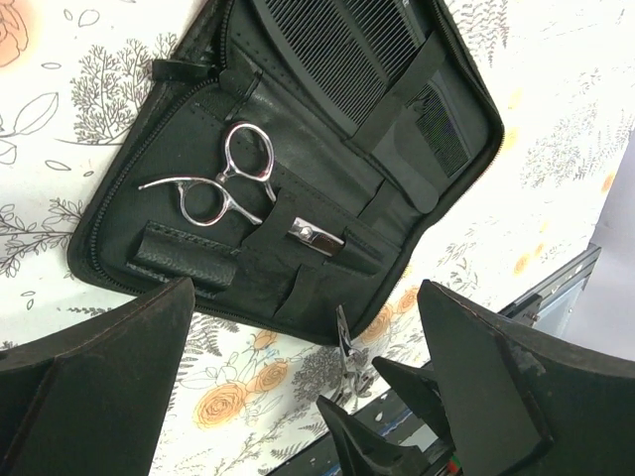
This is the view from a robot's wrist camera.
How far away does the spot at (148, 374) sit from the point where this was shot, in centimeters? Around 10.9 centimeters
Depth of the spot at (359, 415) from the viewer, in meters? Around 0.400 meters
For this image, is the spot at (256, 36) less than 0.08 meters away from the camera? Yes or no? No
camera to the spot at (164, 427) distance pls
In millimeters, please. Around 245 millimeters
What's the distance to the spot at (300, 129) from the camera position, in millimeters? Around 205 millimeters
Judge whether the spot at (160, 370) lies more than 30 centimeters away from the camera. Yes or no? No
